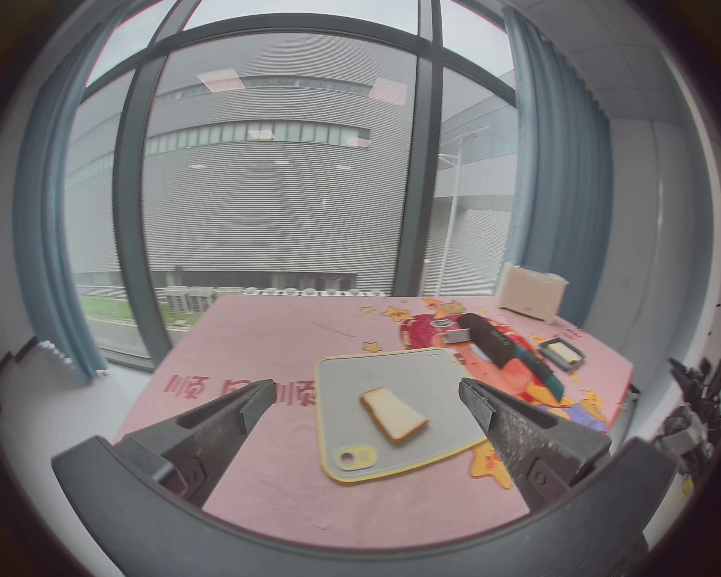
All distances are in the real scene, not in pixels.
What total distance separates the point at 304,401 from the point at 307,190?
2.683 feet

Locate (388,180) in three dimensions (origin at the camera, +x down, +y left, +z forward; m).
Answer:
(-0.488, -0.126, 0.847)

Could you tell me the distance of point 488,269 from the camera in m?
1.090

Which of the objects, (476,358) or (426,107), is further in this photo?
(426,107)

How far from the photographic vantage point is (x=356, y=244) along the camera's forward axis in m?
0.929

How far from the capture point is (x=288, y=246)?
0.868 metres

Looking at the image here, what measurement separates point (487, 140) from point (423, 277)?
855 millimetres

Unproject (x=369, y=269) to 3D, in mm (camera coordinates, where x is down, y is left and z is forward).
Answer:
(-86, -43, 986)

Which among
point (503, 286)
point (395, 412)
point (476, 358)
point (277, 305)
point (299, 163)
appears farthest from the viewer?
point (299, 163)

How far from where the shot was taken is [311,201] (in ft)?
2.692

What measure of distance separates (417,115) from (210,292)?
4.410 ft

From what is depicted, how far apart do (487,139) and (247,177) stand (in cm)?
122.8

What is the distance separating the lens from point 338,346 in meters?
0.367

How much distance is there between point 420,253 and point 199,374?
90.9cm

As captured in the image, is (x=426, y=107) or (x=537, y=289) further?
(x=426, y=107)

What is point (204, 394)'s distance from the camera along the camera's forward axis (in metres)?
0.210

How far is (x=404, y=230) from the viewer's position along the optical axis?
95.3 cm

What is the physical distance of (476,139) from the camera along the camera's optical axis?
0.806 metres

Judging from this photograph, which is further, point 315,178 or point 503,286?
point 315,178

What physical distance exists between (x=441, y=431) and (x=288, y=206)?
2.979ft

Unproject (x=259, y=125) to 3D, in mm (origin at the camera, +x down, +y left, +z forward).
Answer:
(-687, 432, 647)

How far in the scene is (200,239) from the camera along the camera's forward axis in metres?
0.766

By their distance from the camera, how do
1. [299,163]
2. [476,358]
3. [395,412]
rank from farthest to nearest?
[299,163], [476,358], [395,412]
